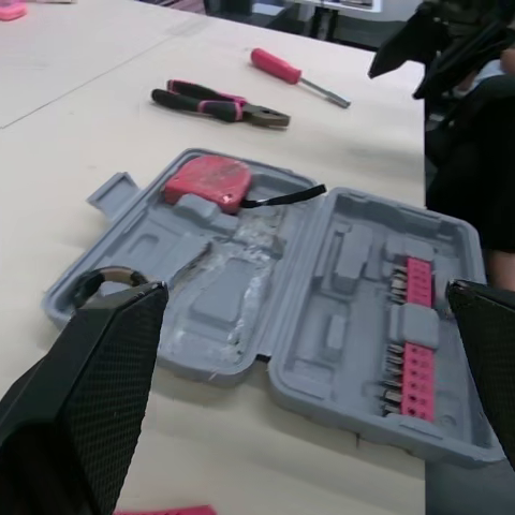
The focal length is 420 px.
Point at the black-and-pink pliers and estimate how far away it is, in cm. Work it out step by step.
Location: (182, 96)
Endpoints: (154, 89), (289, 121)
Apparent span = √((289 - 154)² + (121 - 89)²) = 139 px
Physical span ≈ 15.3 cm
Distance from the camera = focal length · physical span / apparent span = 420 · 15.3 / 139 = 46.2 cm
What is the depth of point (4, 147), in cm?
37.1
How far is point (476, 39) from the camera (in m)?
0.336
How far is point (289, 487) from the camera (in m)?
0.190
